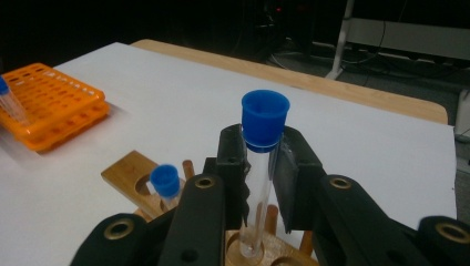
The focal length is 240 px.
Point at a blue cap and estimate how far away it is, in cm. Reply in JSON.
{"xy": [265, 103], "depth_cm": 7.3}
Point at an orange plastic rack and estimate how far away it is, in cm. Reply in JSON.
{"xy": [64, 104], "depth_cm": 36.4}
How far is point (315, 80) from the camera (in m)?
0.504
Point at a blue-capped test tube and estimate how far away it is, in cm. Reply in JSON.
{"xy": [17, 114], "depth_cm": 31.8}
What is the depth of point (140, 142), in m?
0.359
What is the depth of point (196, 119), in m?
0.394
